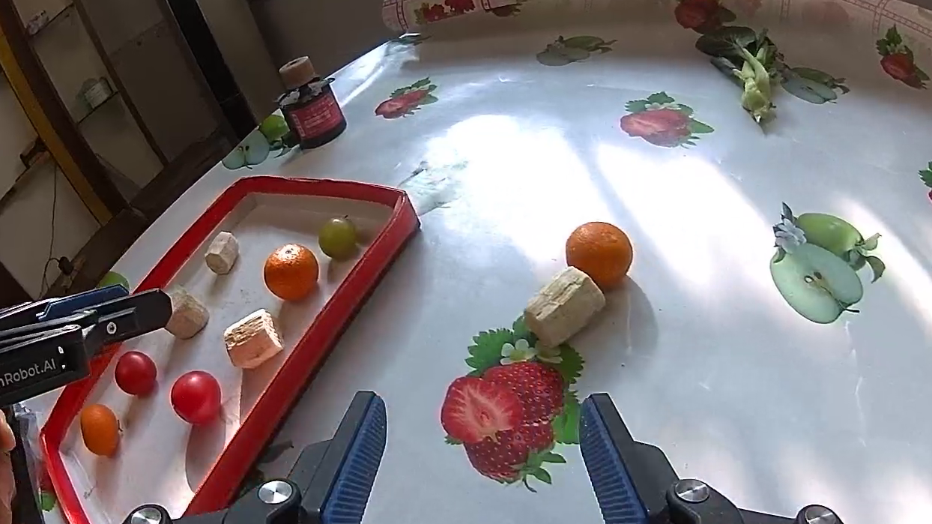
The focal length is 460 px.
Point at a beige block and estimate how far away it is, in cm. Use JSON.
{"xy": [564, 308], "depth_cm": 20.9}
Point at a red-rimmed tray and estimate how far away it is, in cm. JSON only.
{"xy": [317, 353], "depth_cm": 23.7}
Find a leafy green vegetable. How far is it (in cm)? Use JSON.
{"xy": [755, 75], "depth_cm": 31.9}
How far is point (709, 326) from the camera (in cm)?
20.8
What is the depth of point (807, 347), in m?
0.184
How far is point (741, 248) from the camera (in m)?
0.233
